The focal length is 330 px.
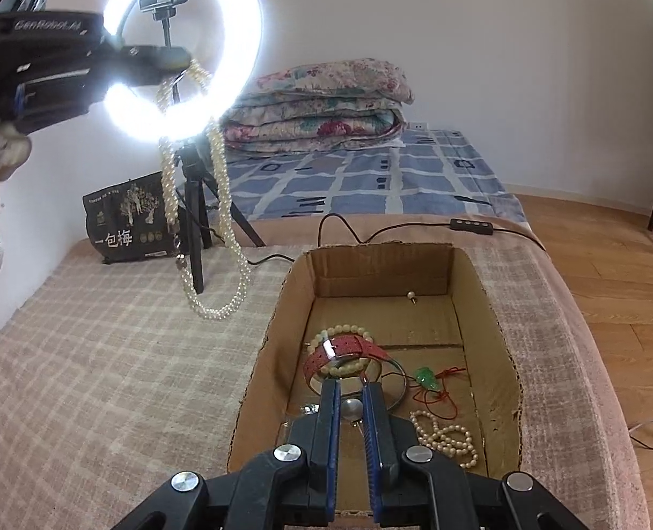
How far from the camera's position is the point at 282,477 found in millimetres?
64

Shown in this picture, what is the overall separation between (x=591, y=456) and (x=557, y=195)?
167.8 centimetres

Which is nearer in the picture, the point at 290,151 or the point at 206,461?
the point at 206,461

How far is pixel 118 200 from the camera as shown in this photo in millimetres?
509

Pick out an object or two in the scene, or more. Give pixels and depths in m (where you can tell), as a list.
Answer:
- plaid blanket (90, 359): 0.333 m
- beige bead bracelet (343, 331)
- black snack bag (131, 222): 0.520 m
- cardboard box (499, 326)
- metal bangle (400, 386)
- cream bead string (449, 435)

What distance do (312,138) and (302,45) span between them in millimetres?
653

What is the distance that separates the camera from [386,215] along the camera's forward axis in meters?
0.549

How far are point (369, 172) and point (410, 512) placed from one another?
2.746 feet

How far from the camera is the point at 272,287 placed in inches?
16.26

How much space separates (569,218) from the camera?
3.972 feet

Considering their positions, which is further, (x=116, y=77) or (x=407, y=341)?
(x=407, y=341)

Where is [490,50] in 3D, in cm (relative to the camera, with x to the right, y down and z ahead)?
(71.0, -100.3, 113.1)

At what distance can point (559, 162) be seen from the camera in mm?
1306

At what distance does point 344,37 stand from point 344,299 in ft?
4.664

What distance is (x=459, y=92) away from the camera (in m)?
1.292

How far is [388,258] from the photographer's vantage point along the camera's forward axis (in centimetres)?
34.5

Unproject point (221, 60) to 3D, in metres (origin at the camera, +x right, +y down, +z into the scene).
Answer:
(-0.119, -0.232, 0.305)

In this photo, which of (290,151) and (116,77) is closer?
(116,77)
